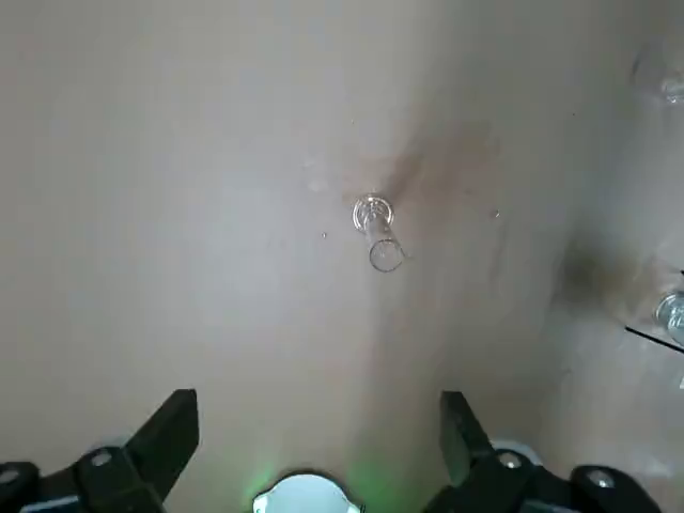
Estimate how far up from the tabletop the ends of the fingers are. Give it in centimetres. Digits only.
46.0

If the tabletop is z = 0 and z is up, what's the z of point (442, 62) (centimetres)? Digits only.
0.0

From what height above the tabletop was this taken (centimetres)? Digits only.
59.7

